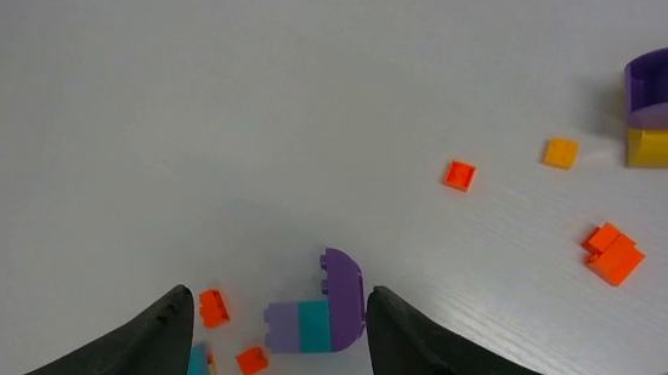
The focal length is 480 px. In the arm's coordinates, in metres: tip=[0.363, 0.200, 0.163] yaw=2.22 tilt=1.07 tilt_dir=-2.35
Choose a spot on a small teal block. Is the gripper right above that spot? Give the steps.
Small teal block: at (312, 311)
Spot straight below the gripper: (340, 309)
Error right in the image ≈ -0.016 m
Error up in the image ≈ 0.000 m
Image right, in the arm's axes = (cos(yaw), sin(yaw)) = (cos(2.22), sin(2.22)) = (-0.605, 0.797)
Image up, in the arm's axes = (-sin(yaw), cos(yaw)) = (-0.797, -0.605)
Move = error right · image right + error up · image up = -0.016 · (-0.605, 0.797) + 0.000 · (-0.797, -0.605) = (0.010, -0.013) m
New position = tip + move = (0.363, 0.200) + (0.010, -0.013) = (0.373, 0.187) m
Distance to move = √(0.010² + (-0.013)²) = 0.016 m
Lined up (within 0.02 m)? 0.016 < 0.02, so yes
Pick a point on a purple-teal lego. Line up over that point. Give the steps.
Purple-teal lego: at (343, 283)
Spot straight below the gripper: (340, 309)
Error right in the image ≈ 0.002 m
Error up in the image ≈ 0.016 m
Image right, in the arm's axes = (cos(yaw), sin(yaw)) = (cos(2.22), sin(2.22)) = (-0.605, 0.797)
Image up, in the arm's axes = (-sin(yaw), cos(yaw)) = (-0.797, -0.605)
Move = error right · image right + error up · image up = 0.002 · (-0.605, 0.797) + 0.016 · (-0.797, -0.605) = (-0.014, -0.008) m
New position = tip + move = (0.363, 0.200) + (-0.014, -0.008) = (0.349, 0.192) m
Distance to move = √((-0.014)² + (-0.008)²) = 0.016 m
Lined up before moving (within 0.02 m)? 0.016 < 0.02, so yes
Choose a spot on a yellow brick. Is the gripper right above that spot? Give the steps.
Yellow brick: at (561, 153)
Spot straight below the gripper: (340, 309)
Error right in the image ≈ 0.138 m
Error up in the image ≈ 0.092 m
Image right, in the arm's axes = (cos(yaw), sin(yaw)) = (cos(2.22), sin(2.22)) = (-0.605, 0.797)
Image up, in the arm's axes = (-sin(yaw), cos(yaw)) = (-0.797, -0.605)
Move = error right · image right + error up · image up = 0.138 · (-0.605, 0.797) + 0.092 · (-0.797, -0.605) = (-0.157, 0.054) m
New position = tip + move = (0.363, 0.200) + (-0.157, 0.054) = (0.206, 0.254) m
Distance to move = √((-0.157)² + 0.054²) = 0.166 m
Lined up (within 0.02 m)? 0.166 ≥ 0.02, so no
